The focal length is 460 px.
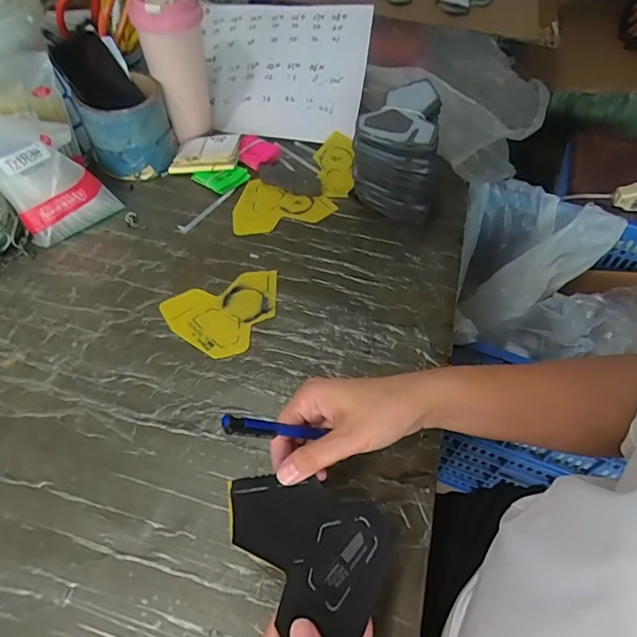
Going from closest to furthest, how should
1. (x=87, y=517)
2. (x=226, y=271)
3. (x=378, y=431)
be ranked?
1. (x=378, y=431)
2. (x=87, y=517)
3. (x=226, y=271)

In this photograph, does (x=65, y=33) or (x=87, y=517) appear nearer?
(x=87, y=517)

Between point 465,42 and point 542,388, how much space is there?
0.668 metres

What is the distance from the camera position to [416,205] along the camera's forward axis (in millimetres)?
578

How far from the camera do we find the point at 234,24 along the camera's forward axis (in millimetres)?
698

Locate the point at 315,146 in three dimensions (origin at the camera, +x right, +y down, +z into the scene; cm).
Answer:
(-0.5, -25.4, 68.5)

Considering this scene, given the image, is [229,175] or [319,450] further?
[229,175]

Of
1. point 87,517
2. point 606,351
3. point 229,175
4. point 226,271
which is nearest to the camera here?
point 87,517

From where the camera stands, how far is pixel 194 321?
505mm

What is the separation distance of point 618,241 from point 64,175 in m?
0.958

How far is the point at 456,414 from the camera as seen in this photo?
1.138ft

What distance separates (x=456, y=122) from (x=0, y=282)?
23.47 inches

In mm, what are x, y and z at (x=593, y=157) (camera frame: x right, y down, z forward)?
(634, -371, 1063)

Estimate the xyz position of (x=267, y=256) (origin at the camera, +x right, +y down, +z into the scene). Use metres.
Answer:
(-0.062, -0.076, 0.565)

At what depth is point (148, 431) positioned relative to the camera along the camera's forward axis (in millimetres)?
434

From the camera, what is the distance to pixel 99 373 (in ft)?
1.538

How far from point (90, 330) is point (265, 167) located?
1.026 ft

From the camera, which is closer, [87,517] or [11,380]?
[87,517]

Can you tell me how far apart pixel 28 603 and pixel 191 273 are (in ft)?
1.103

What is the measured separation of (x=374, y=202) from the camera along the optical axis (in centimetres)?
60.2

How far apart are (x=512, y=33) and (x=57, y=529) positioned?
43.34 inches

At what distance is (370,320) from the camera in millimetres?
512

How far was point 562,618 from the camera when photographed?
231 millimetres
